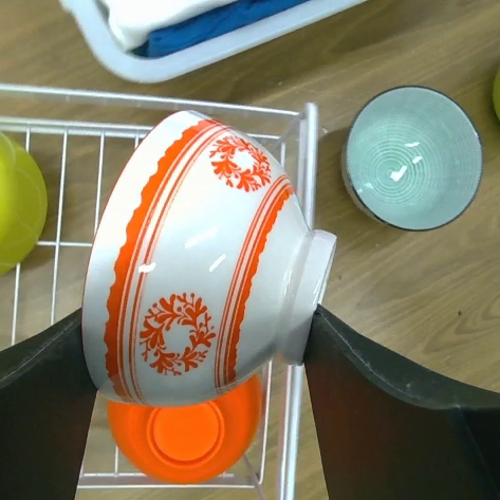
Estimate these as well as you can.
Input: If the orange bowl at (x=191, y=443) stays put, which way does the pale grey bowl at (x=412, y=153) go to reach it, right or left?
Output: Left.
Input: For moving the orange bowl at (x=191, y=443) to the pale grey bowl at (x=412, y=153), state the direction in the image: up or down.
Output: Up.
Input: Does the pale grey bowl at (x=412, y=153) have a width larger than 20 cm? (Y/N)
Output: N.
